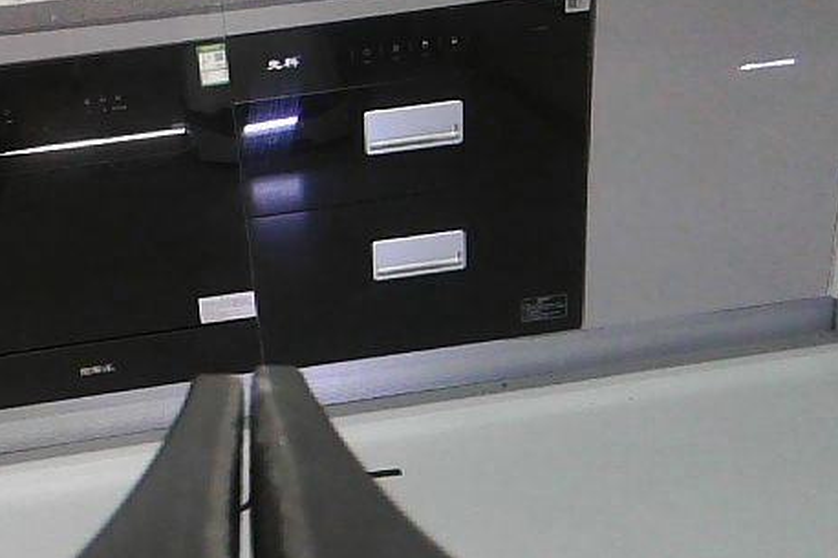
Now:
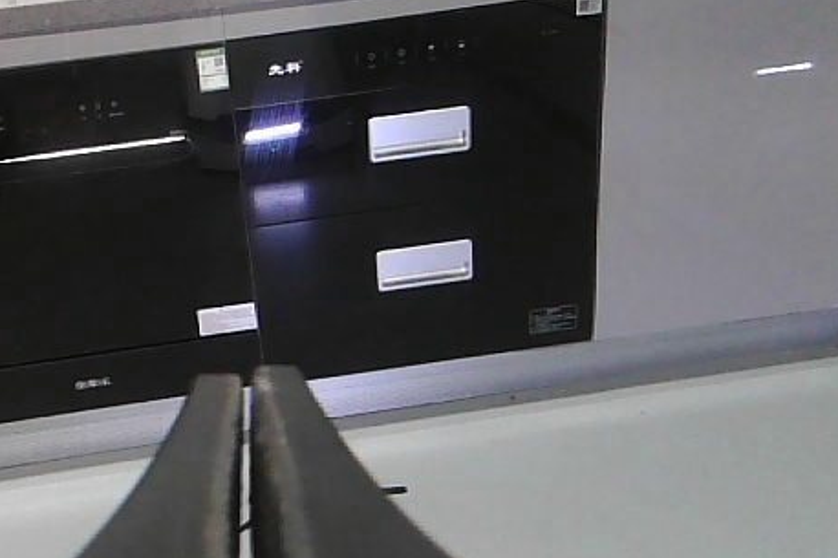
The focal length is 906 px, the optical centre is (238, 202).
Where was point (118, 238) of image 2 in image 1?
[121, 229]
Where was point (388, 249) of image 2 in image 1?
[383, 239]
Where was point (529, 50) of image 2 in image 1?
[520, 46]
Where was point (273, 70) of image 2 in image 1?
[272, 65]
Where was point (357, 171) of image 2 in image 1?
[353, 163]
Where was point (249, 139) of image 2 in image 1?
[248, 132]
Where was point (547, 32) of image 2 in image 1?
[536, 28]
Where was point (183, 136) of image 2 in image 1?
[184, 129]
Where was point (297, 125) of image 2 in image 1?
[294, 118]
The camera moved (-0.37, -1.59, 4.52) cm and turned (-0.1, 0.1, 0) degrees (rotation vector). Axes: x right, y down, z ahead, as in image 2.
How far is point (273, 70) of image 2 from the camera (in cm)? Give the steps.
In image 1: (272, 65)
Lens distortion: small
Corrected for the turn = (272, 65) rotated by (0.1, -0.1, 0) degrees = (270, 63)
Parallax in y = 63 - 70 = -7 px, too small to triangulate
Depth by eye ≈ 137.7 cm
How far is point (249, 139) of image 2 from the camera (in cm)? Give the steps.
In image 1: (248, 132)
Lens distortion: small
Corrected for the turn = (248, 132) rotated by (0.1, -0.1, 0) degrees = (246, 130)
Parallax in y = 130 - 139 = -9 px, too small to triangulate
Depth by eye ≈ 141.6 cm
